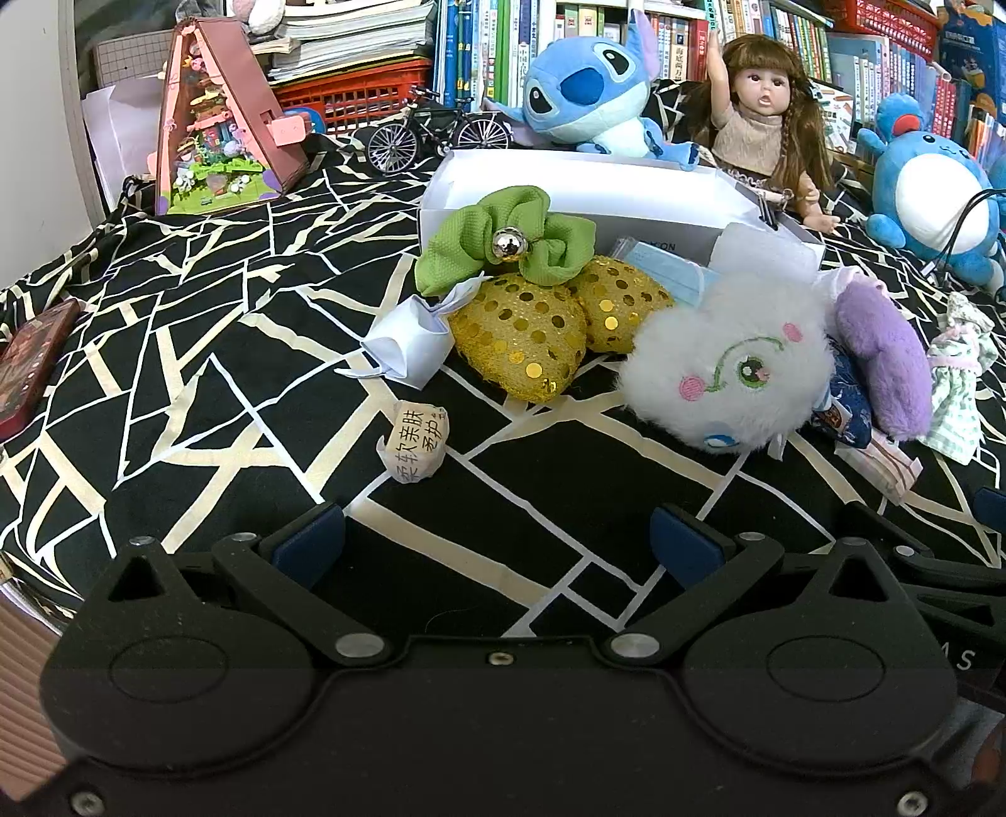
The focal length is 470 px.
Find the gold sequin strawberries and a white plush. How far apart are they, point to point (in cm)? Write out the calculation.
Gold sequin strawberries: pixel (522, 345), depth ≈ 18.3 cm
White plush: pixel (730, 370), depth ≈ 15.7 cm
Difference across the image ≈ 7.6 cm
Depth difference = 18.3 − 15.7 = 2.6 cm
Total distance = √(difference across the image² + depth difference²) = √(7.6² + 2.6²) = 8.0 cm
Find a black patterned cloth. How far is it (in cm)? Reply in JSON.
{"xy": [189, 352], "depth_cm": 22.3}
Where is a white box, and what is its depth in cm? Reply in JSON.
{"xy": [585, 188], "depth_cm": 42.0}
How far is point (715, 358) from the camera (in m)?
0.16
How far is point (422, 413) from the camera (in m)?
0.17
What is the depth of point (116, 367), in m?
0.21
